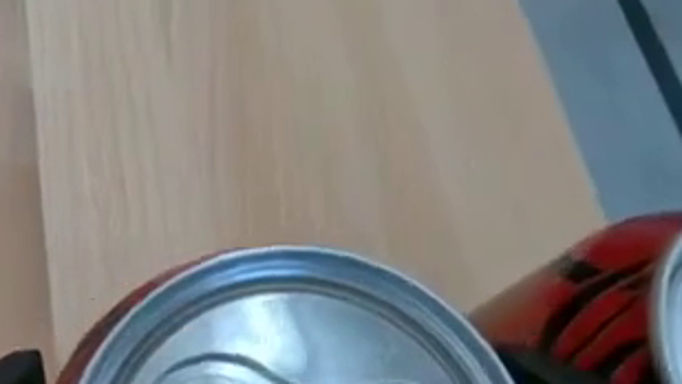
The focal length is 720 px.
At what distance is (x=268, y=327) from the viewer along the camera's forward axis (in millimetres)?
84

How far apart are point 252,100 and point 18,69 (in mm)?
218

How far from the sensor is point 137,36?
24.9cm

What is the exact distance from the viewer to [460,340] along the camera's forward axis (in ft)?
0.295

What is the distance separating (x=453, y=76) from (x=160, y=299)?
22.4 centimetres

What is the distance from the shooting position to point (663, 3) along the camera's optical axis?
84.97 inches

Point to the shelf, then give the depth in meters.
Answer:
(268, 87), 0.257 meters

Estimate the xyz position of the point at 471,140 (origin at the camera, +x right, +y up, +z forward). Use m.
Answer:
(0.045, 0.018, 0.275)

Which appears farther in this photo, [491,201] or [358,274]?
[491,201]

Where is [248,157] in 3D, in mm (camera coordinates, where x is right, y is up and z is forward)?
(-31, 11, 239)

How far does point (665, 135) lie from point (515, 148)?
5.829 feet

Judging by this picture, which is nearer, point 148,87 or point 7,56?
point 148,87

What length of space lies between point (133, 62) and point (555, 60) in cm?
179.7

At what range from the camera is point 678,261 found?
0.108 metres

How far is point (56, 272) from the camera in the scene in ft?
0.657

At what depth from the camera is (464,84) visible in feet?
0.946

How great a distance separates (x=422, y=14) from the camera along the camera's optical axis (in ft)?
0.985

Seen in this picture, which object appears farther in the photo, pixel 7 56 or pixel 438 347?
pixel 7 56
